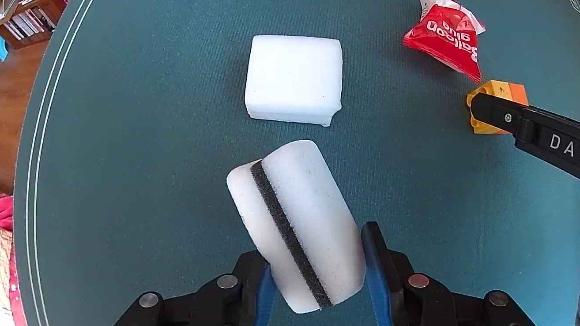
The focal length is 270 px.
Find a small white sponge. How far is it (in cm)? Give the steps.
Location: (290, 204)
Opposite edges: (258, 250), (347, 205)
Size in the image = √((347 - 258)² + (250 - 205)²) = 100 px
True size ≈ 3.9 cm
Depth = focal length × true size / size in the image = 270 × 3.9 / 100 = 10.5 cm
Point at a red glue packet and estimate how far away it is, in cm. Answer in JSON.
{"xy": [447, 31], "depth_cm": 16.4}
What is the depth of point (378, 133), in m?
0.169
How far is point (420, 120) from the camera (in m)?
0.175
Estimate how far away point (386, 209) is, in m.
0.161
